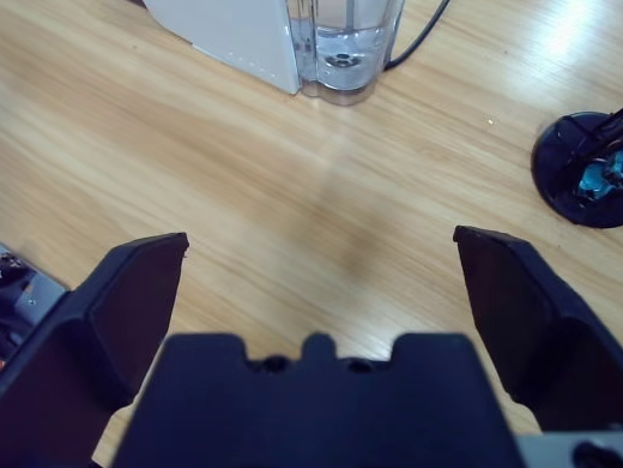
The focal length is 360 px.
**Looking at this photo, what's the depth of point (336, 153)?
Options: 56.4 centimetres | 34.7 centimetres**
34.7 centimetres

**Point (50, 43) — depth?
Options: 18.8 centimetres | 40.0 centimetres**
40.0 centimetres

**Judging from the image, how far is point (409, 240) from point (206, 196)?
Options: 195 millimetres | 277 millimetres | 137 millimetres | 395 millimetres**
195 millimetres

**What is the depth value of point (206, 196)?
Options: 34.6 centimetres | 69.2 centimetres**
34.6 centimetres

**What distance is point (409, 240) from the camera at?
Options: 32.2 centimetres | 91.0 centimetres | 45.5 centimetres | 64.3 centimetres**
32.2 centimetres

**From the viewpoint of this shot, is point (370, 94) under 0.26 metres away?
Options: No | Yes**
No

